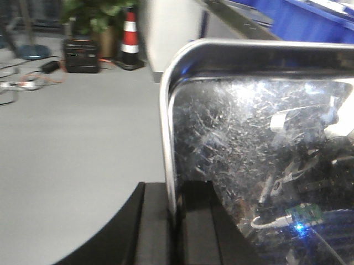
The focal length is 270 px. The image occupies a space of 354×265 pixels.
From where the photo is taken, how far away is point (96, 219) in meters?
1.262

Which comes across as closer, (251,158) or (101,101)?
(251,158)

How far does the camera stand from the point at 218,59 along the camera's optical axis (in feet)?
0.593

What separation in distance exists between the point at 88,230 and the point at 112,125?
0.745 meters

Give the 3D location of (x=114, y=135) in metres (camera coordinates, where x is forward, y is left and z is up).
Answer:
(1.738, 0.355, -0.097)

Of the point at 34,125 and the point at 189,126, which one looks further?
the point at 34,125

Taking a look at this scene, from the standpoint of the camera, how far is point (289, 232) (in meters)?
0.186

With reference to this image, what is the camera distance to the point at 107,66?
2.511 metres

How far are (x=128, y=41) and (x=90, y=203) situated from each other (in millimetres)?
1641

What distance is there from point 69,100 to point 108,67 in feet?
2.051

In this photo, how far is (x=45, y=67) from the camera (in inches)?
89.99

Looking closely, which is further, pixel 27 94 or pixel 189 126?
pixel 27 94

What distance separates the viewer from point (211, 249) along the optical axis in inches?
3.10

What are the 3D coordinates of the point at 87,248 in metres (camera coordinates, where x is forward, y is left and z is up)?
(0.076, 0.023, -0.035)

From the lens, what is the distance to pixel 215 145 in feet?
0.588

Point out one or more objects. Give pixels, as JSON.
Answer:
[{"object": "scratched mirror-shiny rectangular steel tray", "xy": [249, 127]}]

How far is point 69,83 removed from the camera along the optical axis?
2.204 metres

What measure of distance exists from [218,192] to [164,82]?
0.259ft
